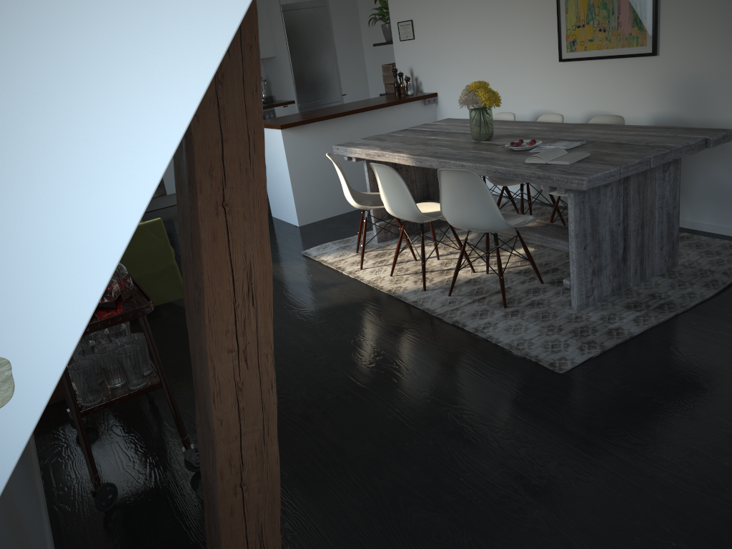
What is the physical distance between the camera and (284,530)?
6.96 feet

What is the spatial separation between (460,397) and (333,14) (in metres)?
6.42

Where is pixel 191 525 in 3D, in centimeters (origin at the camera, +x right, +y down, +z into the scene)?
(-61, 87, 221)

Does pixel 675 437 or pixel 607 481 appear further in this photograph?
pixel 675 437

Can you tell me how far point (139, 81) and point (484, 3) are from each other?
5206 millimetres

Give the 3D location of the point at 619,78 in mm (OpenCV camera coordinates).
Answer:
(1753, -1357, 4385)

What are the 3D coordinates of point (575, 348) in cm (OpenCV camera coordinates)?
(98, 35, 296)

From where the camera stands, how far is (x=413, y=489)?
2220mm

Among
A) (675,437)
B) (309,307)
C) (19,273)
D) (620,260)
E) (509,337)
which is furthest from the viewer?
(309,307)

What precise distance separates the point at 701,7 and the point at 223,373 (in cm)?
379

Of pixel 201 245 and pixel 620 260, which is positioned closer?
pixel 201 245

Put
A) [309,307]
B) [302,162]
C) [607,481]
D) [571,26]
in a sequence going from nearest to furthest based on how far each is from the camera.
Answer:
[607,481], [309,307], [571,26], [302,162]

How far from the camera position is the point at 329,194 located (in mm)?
5835

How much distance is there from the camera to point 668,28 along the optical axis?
3.98 m

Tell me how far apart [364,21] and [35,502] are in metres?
7.10

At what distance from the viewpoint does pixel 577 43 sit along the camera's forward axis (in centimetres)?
457

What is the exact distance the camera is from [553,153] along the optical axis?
323 centimetres

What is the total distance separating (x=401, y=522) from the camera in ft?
6.82

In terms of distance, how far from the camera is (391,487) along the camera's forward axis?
88.3 inches

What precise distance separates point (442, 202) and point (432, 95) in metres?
2.89

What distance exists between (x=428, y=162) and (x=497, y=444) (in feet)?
6.27

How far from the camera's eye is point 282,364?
128 inches

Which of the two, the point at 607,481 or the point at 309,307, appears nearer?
the point at 607,481
